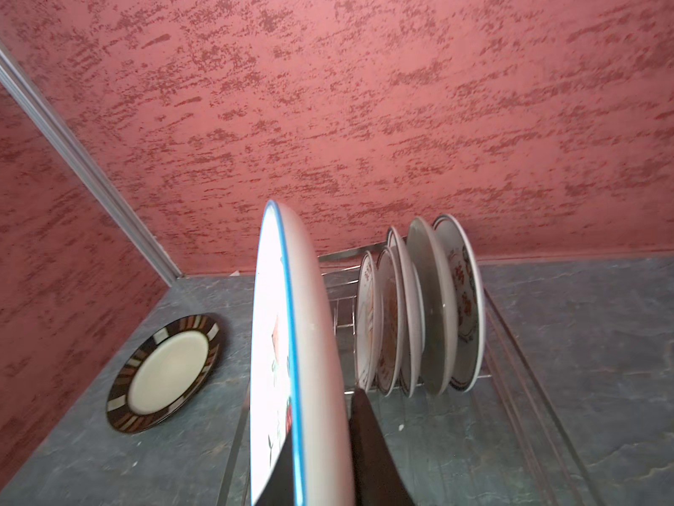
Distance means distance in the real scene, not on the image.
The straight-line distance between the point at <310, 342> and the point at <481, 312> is 244 mm.
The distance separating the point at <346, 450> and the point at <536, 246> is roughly 583 mm.
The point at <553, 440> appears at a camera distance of 328 mm.
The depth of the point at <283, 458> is 63 mm.
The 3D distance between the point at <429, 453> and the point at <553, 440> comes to 135 mm.
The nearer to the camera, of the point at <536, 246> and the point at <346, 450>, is the point at <346, 450>.
